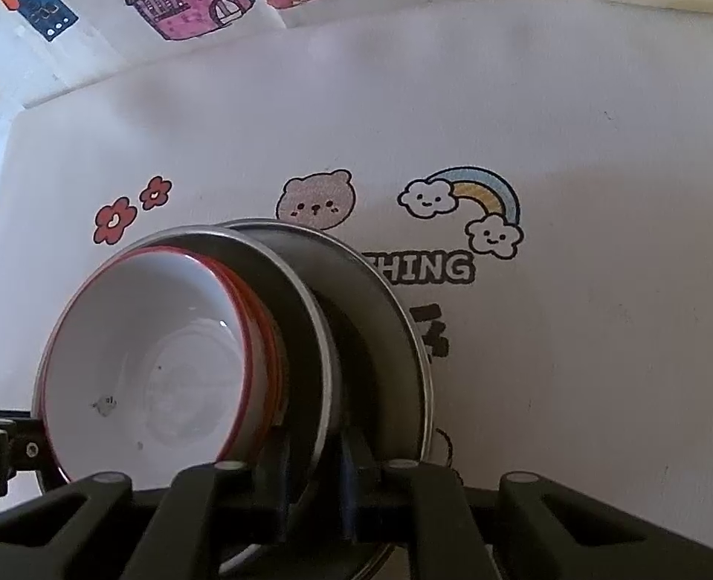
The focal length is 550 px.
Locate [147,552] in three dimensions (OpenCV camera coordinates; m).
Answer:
(-0.026, 0.034, 0.061)

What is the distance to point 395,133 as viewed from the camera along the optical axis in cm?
26.6

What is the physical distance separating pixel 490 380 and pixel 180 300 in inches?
4.64

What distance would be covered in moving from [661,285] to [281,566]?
0.175m

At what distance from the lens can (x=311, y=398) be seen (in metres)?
0.144

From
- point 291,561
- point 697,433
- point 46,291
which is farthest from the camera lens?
point 46,291

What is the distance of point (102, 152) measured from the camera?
0.333m

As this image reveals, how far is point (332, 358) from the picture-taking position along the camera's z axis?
0.148 m

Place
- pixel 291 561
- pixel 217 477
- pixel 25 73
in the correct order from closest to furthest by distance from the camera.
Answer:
pixel 217 477 → pixel 291 561 → pixel 25 73

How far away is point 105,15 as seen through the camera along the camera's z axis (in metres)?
0.312

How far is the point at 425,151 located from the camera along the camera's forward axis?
25.7 cm

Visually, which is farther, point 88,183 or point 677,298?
point 88,183

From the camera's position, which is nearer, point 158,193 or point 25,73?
point 158,193

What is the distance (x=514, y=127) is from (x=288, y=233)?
0.125 metres

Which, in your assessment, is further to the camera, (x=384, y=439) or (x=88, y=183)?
(x=88, y=183)

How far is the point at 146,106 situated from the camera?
1.102 ft

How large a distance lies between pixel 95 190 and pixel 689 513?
0.359 metres

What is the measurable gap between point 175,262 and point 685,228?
7.91 inches

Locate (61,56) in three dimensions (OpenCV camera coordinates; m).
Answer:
(-0.218, -0.179, 0.345)

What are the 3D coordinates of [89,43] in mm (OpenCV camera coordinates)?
(-188, -180, 334)

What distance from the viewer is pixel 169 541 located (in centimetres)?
6.5

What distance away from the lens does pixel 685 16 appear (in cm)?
24.0
